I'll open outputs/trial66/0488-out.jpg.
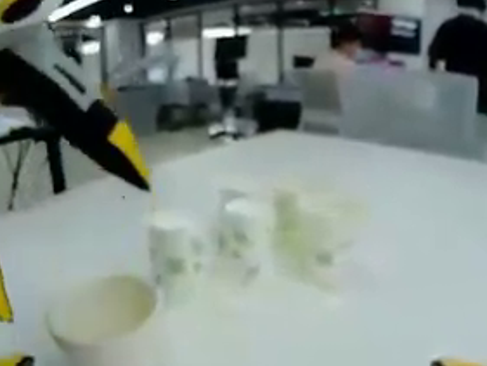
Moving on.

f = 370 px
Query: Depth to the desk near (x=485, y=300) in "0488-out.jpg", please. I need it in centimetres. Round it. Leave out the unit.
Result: 32
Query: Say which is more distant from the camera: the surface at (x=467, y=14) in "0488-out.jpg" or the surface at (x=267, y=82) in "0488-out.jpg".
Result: surface at (x=267, y=82) in "0488-out.jpg"
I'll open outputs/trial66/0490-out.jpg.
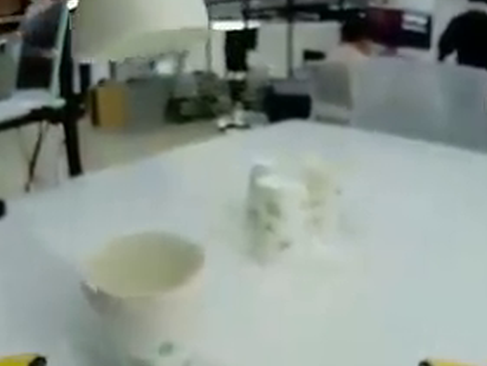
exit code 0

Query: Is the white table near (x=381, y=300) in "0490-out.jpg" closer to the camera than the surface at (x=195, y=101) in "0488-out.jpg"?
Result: yes
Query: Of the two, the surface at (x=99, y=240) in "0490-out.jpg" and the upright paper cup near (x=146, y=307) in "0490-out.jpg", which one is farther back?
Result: surface at (x=99, y=240) in "0490-out.jpg"
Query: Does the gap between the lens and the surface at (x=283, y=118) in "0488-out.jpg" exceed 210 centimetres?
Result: yes
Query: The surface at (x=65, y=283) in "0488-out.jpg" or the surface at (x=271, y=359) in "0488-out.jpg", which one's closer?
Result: surface at (x=271, y=359) in "0488-out.jpg"
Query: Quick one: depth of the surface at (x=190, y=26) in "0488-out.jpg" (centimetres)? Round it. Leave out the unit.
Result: 522
